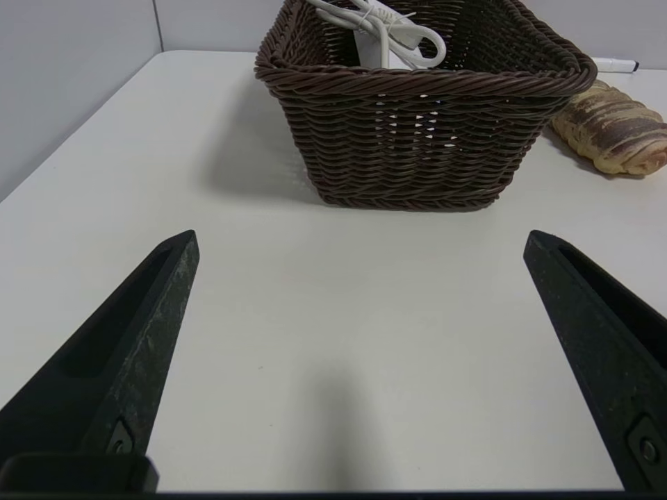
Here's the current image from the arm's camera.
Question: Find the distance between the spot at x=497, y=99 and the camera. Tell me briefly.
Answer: I'd estimate 25.2 centimeters.

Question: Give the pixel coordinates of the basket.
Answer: x=422, y=131

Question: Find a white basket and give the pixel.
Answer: I'd need a view that shows the white basket, and this one doesn't.

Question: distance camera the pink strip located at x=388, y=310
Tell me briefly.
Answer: I can't tell, because I don't see any pink strip.

